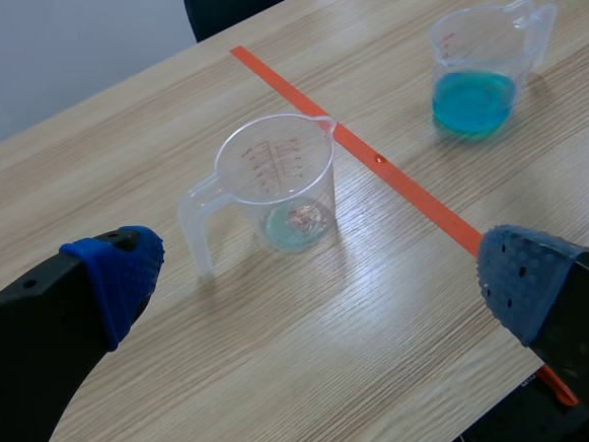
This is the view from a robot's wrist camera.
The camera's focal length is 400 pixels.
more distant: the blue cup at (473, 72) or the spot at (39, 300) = blue cup at (473, 72)
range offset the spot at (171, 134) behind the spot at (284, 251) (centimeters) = 13.2
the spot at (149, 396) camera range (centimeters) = 29.8
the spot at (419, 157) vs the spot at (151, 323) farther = spot at (419, 157)
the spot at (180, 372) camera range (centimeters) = 30.5
